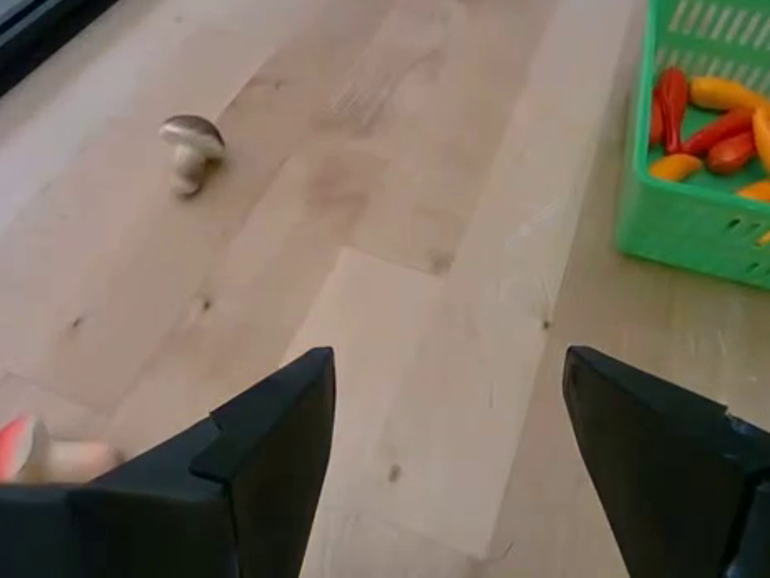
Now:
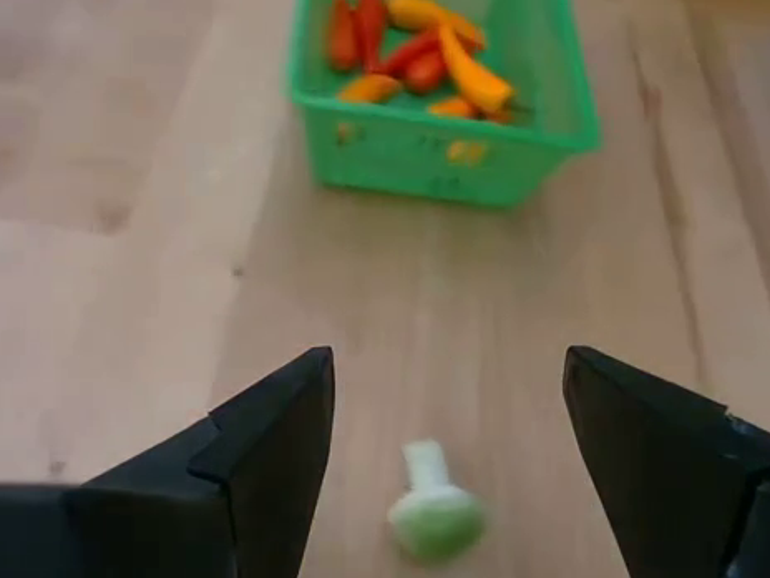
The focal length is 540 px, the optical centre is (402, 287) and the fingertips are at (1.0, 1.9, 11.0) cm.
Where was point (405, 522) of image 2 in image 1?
out of view
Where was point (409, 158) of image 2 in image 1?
[713, 238]
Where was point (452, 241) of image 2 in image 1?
[752, 327]
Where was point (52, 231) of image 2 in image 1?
[393, 267]
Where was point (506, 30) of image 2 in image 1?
out of view
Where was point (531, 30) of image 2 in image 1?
out of view
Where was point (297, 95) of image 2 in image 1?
[638, 172]
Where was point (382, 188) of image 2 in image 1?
[685, 265]
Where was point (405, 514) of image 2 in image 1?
out of view
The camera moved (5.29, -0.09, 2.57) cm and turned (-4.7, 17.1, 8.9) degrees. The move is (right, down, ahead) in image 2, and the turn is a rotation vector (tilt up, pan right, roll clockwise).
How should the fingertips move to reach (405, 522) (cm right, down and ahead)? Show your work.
Match in image 1: out of view, so can't triangulate
Estimated depth ~ 15.3 cm
Right of the camera = (x - centre x) * depth / focal length = (405 - 402) * 15.3 / 540 = 0.1 cm
Down from the camera = (y - centre y) * depth / focal length = (522 - 287) * 15.3 / 540 = 6.7 cm
From the fingertips = (right, down, depth) - fingertips = (0.1, 6.7, 15.3) - (1.0, 1.9, 11.0) = (-0.9, 4.8, 4.3) cm
Between the fingers? no
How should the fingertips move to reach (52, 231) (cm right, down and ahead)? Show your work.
Match in image 1: (393, 267)
Lens distortion: small
Without the rotation = (393, 267) rotated by (4.7, -17.1, -8.9) degrees = (219, 235)
Shift in x = 219 - 52 = 167 px
Pixels from centre = 219 - 402 = -183 px
Depth = (focal length * move right - pixels from centre * move ahead) / shift = (540 * 5.29 - (-183) * 2.57) / 167 = (2856.6 - (-470.31)) / 167 = 3326.91 / 167 = 19.9 cm
Right of the camera ~ -13.1 cm
Down from the camera ~ -2.1 cm
From the fingertips = (right, down, depth) - fingertips = (-13.1, -2.1, 19.9) - (1.0, 1.9, 11.0) = (-14.1, -4.0, 8.9) cm
Between the fingers? no
